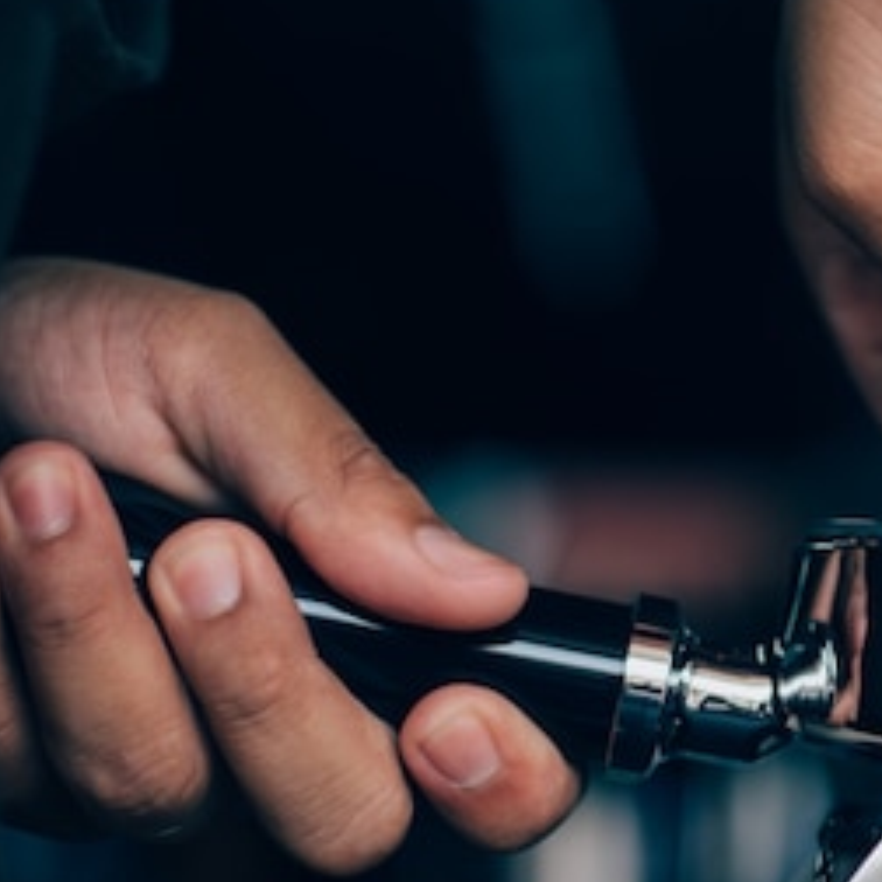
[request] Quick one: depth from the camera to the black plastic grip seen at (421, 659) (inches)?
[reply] 23in or so.
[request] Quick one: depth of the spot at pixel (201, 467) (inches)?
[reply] 25in or so.
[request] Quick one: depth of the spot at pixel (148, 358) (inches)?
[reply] 25in or so.
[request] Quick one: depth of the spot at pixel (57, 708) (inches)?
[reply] 24in or so.
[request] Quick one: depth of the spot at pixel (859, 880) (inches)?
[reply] 21in or so.
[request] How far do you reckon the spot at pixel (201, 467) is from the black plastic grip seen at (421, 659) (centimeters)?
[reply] That's roughly 7cm.
